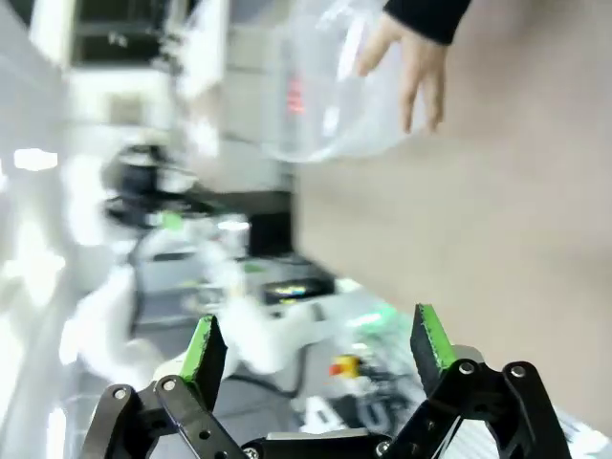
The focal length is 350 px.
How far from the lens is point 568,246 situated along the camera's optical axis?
35.0 cm

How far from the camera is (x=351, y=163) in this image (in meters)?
0.76

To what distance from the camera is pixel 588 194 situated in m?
0.32

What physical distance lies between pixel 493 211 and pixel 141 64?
181.53 inches

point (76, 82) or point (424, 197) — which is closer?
point (424, 197)

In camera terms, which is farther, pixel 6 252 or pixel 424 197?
pixel 6 252

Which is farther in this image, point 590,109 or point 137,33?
point 137,33

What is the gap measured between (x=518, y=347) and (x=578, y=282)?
13.8 cm

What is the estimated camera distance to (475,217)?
48.6cm

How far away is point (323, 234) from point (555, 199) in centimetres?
61.0

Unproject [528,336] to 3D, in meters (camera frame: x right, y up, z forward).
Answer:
(0.315, -0.142, 0.408)

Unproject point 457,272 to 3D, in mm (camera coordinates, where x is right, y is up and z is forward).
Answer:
(246, -58, 527)

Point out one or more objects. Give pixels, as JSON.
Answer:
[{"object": "raised tub", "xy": [325, 95]}]

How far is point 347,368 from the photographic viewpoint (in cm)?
102.6

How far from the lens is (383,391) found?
0.91 metres

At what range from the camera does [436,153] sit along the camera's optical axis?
54.0 cm

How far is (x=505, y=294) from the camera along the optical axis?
1.460ft

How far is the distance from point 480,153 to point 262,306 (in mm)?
662
